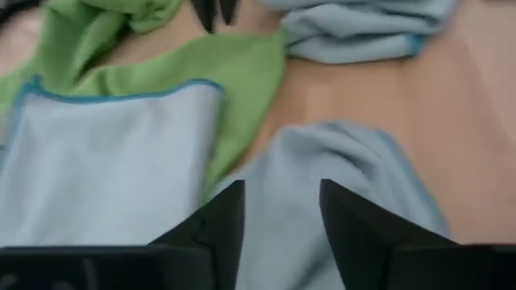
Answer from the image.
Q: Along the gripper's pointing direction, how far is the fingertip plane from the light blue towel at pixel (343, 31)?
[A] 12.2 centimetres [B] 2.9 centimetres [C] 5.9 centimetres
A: [A]
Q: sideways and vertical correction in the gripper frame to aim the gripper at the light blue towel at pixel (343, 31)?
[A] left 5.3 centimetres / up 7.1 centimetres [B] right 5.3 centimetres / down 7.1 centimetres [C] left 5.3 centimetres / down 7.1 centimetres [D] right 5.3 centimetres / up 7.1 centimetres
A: [D]
